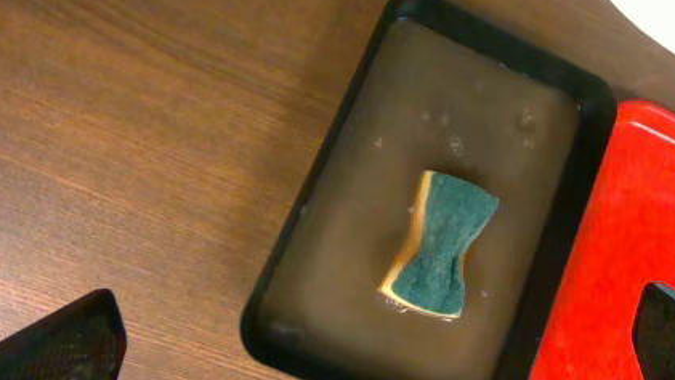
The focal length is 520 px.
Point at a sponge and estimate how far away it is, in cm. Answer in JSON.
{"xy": [454, 207], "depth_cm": 36.7}
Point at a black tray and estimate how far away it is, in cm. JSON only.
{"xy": [419, 7], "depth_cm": 39.5}
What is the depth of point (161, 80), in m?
0.368
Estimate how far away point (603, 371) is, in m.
0.384
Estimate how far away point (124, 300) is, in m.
0.339
